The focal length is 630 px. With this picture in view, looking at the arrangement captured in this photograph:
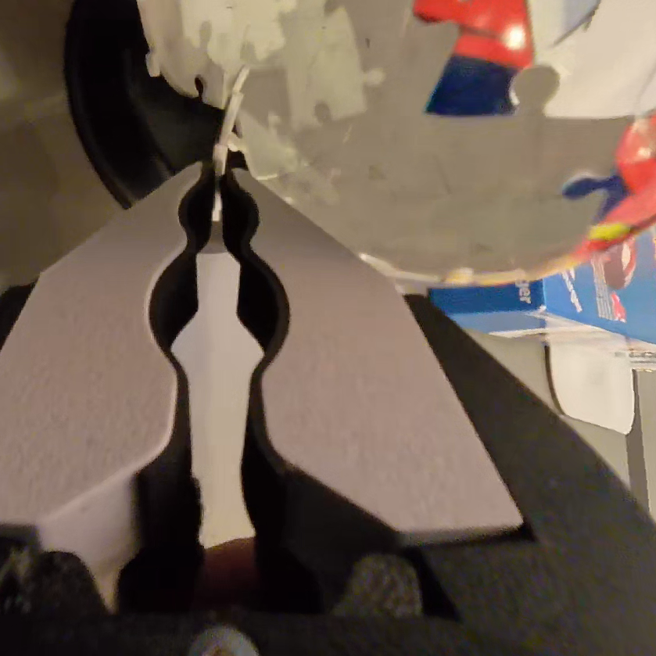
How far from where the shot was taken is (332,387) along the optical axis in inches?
3.25

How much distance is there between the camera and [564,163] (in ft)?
0.33

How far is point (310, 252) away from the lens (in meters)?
0.10

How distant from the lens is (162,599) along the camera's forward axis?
16.1 centimetres

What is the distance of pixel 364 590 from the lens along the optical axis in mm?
64

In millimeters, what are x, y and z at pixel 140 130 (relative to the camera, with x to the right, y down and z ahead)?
(-50, -52, 154)

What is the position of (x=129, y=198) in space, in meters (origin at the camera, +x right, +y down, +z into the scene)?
(-0.052, -0.034, 0.155)

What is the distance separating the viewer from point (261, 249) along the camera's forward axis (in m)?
0.10

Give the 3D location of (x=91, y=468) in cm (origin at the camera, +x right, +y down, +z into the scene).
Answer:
(-2.6, 1.5, 6.8)

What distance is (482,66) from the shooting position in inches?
3.56

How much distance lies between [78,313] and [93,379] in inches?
0.52

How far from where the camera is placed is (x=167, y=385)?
79 mm

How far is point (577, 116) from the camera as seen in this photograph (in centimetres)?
9.5
